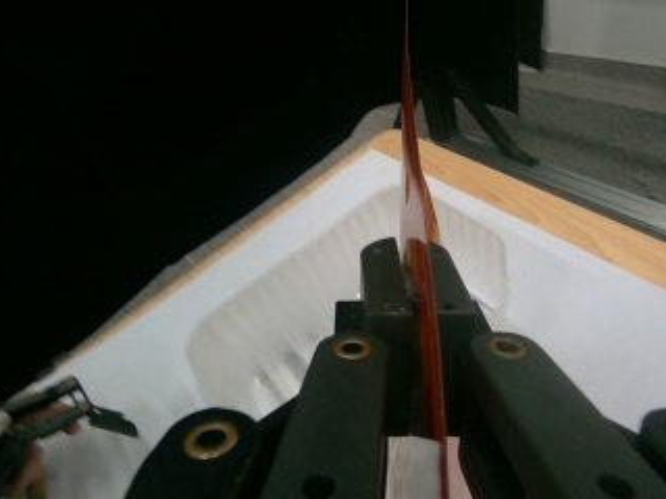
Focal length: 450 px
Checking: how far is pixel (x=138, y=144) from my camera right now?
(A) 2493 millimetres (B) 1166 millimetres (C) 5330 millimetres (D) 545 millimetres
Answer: (B) 1166 millimetres
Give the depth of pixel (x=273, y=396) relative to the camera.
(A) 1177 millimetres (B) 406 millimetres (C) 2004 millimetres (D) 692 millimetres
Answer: (B) 406 millimetres
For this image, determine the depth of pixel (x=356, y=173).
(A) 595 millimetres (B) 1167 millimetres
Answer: (A) 595 millimetres
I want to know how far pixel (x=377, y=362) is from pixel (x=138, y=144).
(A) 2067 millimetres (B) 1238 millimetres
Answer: (B) 1238 millimetres
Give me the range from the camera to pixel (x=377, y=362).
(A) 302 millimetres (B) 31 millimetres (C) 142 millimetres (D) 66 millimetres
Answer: (D) 66 millimetres
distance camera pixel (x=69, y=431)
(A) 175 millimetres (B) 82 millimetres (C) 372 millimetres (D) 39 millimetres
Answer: (C) 372 millimetres
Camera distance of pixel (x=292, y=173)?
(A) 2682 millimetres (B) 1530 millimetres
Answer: (B) 1530 millimetres
